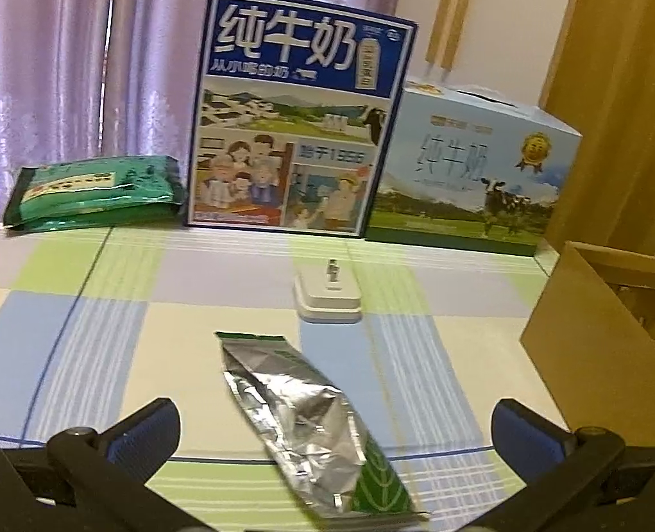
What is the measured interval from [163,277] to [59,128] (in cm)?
114.4

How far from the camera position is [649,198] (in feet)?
2.836

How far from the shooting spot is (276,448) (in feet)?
1.014

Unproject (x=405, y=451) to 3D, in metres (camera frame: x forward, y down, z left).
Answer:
(0.350, 0.144, -0.060)

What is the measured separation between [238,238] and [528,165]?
1.263ft

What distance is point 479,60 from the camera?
34.61 inches

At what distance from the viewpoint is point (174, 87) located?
1321 millimetres

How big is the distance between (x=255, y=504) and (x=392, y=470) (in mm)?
97

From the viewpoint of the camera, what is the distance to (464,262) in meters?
0.619

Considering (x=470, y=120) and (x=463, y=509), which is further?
(x=470, y=120)

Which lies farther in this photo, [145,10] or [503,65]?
[145,10]

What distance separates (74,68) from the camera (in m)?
1.202

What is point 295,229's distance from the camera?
1.932 ft

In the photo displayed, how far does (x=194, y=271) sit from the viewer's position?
1.609 feet

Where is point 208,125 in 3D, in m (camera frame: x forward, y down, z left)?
(0.495, -0.153, 0.129)

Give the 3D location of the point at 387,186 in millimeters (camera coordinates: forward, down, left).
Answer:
(576, -97, -73)

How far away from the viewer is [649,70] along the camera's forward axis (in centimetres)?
68.7

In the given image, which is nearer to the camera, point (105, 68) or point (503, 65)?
point (503, 65)

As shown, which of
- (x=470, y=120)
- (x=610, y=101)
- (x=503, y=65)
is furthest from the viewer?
(x=503, y=65)

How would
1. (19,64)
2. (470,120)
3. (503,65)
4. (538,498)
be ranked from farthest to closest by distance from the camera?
(19,64), (503,65), (470,120), (538,498)

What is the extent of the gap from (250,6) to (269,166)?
0.185m

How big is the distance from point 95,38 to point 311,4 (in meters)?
1.036

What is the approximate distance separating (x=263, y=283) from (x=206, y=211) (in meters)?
0.125
